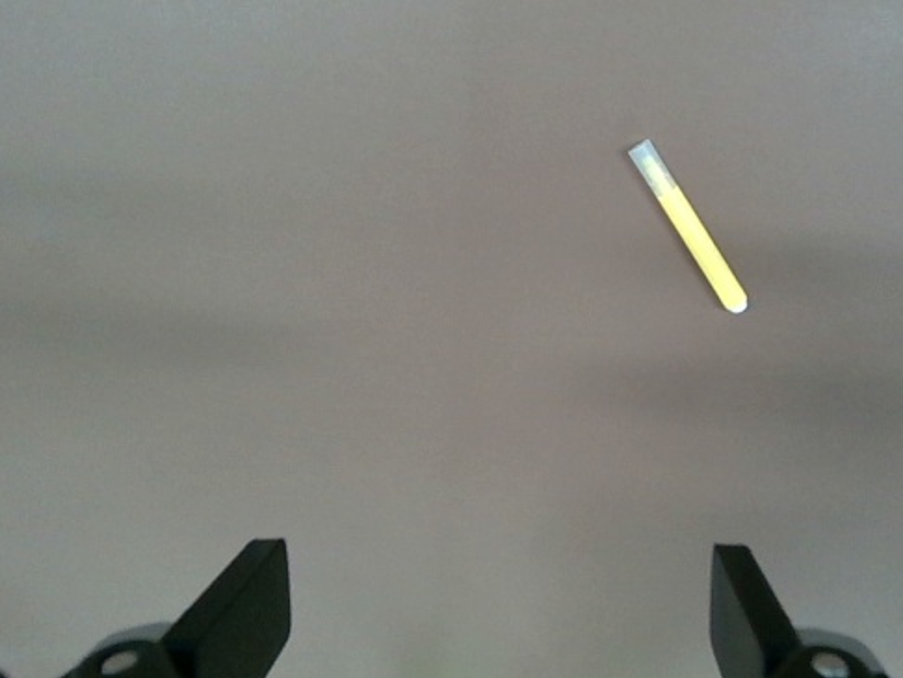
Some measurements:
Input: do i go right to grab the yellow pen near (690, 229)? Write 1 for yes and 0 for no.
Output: 1
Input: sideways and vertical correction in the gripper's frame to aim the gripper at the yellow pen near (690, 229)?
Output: right: 4.0 in, then up: 2.7 in
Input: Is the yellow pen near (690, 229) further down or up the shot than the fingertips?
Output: up
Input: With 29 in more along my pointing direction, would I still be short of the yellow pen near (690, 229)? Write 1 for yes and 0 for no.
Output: 0
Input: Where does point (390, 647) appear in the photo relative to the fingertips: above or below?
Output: below
